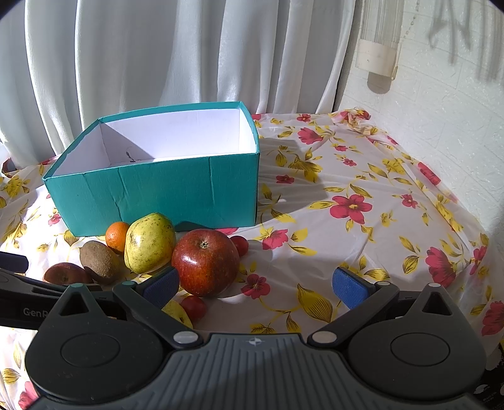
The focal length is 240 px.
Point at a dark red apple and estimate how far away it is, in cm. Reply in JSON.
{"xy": [205, 258], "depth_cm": 21.3}
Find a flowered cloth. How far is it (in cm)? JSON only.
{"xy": [342, 195], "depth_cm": 38.0}
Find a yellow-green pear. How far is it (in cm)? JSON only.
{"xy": [151, 239], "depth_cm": 22.8}
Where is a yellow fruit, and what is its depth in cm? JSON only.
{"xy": [177, 312], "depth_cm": 18.3}
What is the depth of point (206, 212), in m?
0.290
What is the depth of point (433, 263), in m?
0.275
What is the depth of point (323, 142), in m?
0.524
